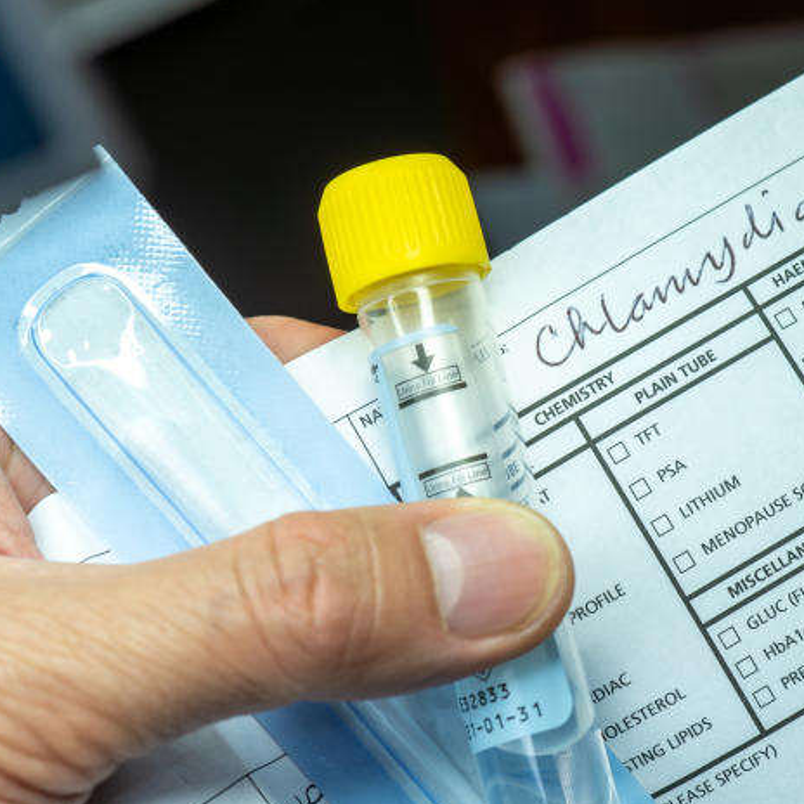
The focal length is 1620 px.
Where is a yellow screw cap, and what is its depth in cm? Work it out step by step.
Pixel: (397, 224)
Edges: (324, 245), (472, 200)
Size in pixels = sqrt((472 - 324)**2 + (245 - 200)**2) = 155 px
True size ~ 1.7 cm
Distance = focal length * true size / size in pixels = 1620 * 1.7 / 155 = 17.8 cm
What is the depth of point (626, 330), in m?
0.194
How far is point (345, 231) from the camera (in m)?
0.180
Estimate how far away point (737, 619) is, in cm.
18.9
